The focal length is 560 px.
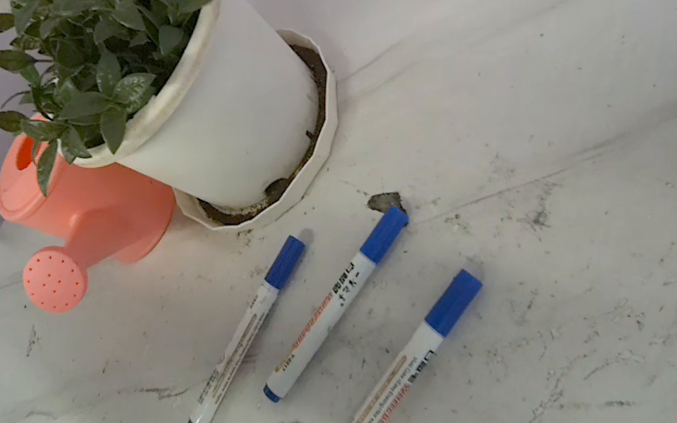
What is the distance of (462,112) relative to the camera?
1.197ft

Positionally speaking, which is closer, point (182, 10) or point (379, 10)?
point (182, 10)

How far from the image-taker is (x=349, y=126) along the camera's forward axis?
40.9 cm

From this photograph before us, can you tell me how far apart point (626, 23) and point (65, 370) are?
0.493 meters

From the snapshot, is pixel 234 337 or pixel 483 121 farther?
pixel 234 337

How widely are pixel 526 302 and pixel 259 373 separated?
0.572 ft

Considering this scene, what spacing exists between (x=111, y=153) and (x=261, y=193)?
0.148 metres

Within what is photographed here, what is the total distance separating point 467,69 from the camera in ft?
1.222

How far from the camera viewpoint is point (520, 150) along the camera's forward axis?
1.115ft

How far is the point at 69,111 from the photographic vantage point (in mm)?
257

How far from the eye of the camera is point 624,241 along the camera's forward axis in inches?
11.83

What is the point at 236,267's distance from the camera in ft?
1.387

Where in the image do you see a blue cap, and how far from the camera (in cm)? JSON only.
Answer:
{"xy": [383, 235], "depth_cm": 35.5}

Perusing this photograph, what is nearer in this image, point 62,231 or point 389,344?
point 389,344

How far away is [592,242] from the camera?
0.308 m

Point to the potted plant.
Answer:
(151, 62)

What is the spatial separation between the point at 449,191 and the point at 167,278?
0.241m

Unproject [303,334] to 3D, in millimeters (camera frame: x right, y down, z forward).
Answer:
(-25, 69, 361)

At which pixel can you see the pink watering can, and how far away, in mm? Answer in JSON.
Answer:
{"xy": [90, 218], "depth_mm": 410}

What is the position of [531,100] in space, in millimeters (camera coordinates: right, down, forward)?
(109, -63, 345)
